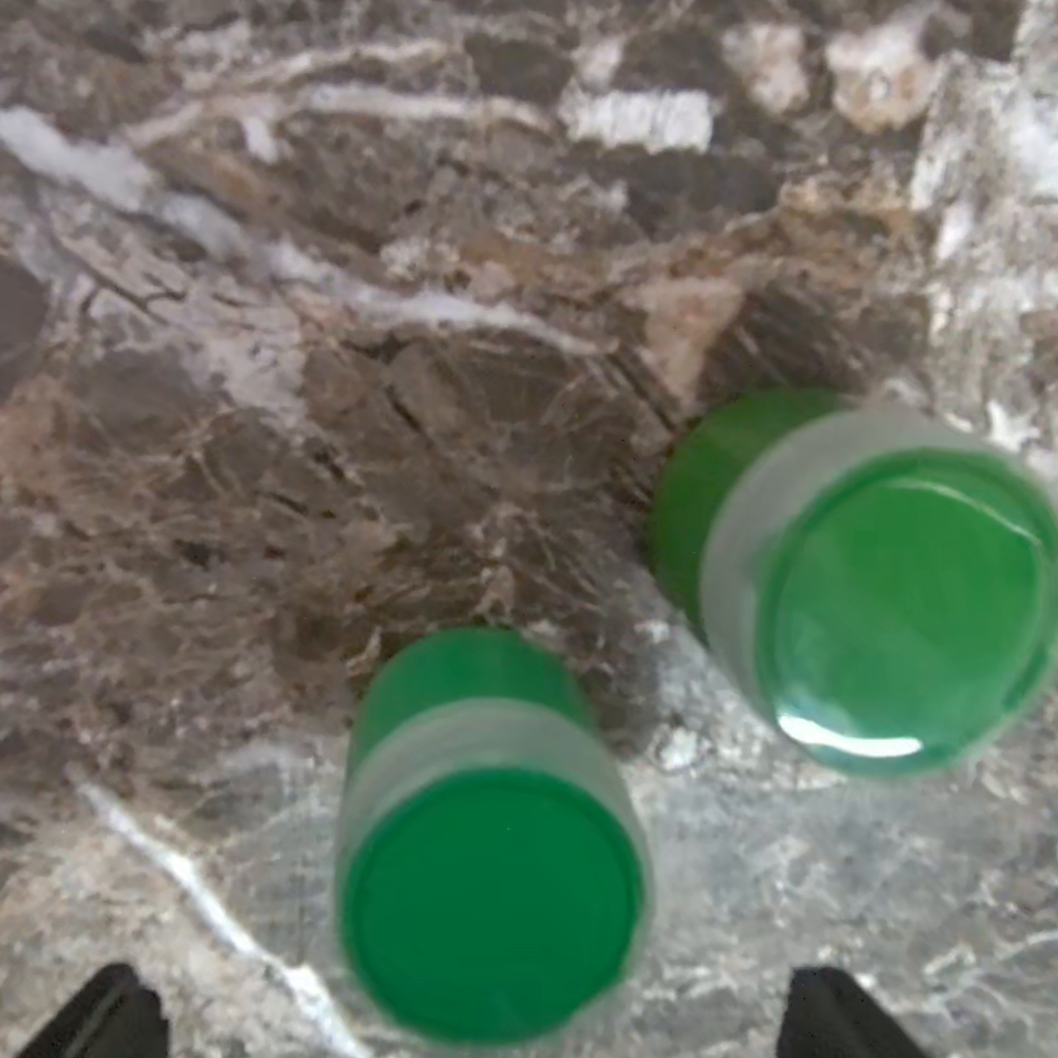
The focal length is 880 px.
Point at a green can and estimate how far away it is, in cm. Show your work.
Location: (495, 847)
Edge pixels: (339, 837), (642, 837)
Span in the image = 642 - 339 = 303 px
Real span: about 2.9 cm
Distance from the camera = focal length * real span / span in the image = 880 * 2.9 / 303 = 8.4 cm
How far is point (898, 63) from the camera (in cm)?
10.2
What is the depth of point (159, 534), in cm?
11.1
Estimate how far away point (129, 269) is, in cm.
10.3
